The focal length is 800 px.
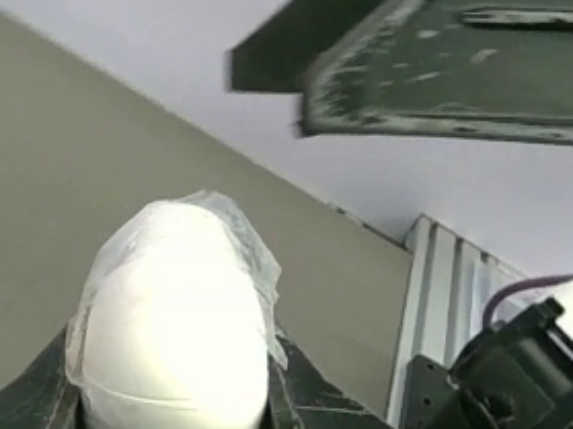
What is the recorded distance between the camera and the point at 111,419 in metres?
0.097

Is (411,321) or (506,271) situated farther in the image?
(506,271)

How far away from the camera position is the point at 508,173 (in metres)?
0.808

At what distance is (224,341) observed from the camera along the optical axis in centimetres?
9.9

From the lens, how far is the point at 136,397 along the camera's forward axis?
0.096 metres

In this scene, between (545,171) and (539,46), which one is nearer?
(539,46)

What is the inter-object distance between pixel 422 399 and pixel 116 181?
0.960 feet

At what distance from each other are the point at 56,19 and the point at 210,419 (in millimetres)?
777

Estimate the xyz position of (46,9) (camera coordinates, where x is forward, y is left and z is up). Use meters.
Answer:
(0.801, 0.246, 0.211)

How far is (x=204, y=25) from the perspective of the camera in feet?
2.557

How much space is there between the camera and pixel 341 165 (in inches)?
33.01

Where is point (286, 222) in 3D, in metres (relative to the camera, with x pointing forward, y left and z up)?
(0.723, 0.002, -0.008)

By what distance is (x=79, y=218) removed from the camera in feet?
1.943

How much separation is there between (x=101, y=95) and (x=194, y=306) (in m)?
0.656

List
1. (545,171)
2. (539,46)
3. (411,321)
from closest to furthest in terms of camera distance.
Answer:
(539,46) → (411,321) → (545,171)

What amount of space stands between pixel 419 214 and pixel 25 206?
42.8 centimetres

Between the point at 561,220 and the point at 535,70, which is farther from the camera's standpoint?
the point at 561,220

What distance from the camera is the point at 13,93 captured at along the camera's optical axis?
662 mm

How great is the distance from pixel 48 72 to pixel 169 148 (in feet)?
0.429

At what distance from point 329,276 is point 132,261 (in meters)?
0.592

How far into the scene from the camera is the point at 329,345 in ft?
2.071

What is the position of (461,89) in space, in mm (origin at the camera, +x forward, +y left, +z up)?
(167, -34, 25)

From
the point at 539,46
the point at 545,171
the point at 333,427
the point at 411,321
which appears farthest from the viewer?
the point at 545,171
